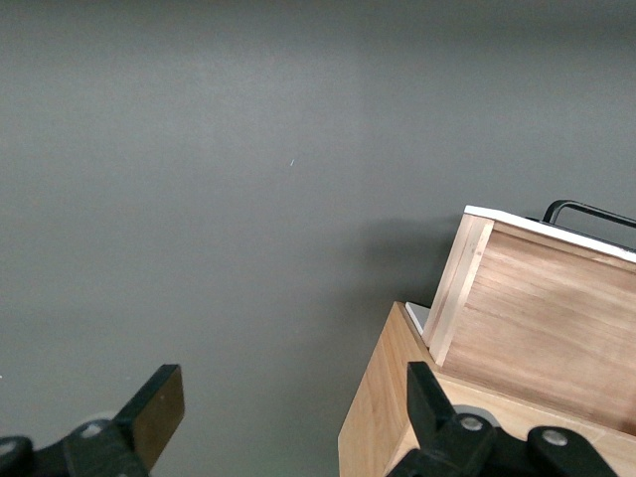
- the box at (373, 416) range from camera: 50.1 centimeters
